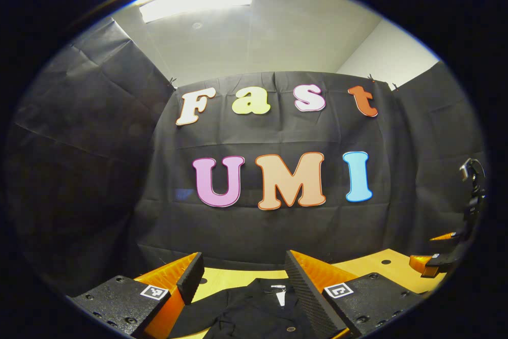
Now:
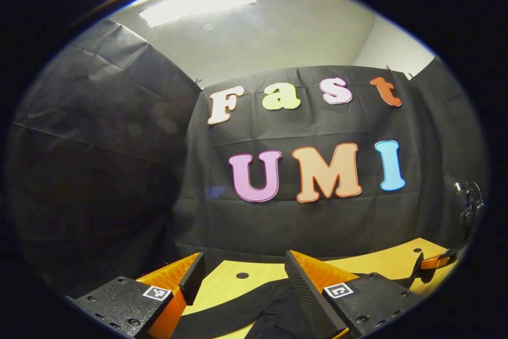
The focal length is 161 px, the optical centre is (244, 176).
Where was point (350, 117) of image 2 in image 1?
[320, 126]
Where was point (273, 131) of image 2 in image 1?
[240, 136]
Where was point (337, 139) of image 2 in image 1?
[304, 147]
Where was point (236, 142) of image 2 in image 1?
[202, 145]
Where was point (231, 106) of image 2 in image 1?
[201, 108]
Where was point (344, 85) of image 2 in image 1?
[319, 92]
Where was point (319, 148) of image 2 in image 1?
[284, 156]
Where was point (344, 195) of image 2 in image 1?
[307, 205]
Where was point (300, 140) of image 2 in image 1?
[265, 146]
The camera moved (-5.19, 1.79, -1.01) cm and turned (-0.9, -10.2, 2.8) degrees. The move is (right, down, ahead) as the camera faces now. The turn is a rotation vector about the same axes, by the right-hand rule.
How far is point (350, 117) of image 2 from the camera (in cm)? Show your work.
Same point in image 1: (320, 126)
Lens distortion: too large to triangulate
Depth by eye: about 66.7 cm
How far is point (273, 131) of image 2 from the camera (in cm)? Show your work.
Same point in image 1: (240, 136)
Lens distortion: too large to triangulate
Depth by eye: about 83.9 cm
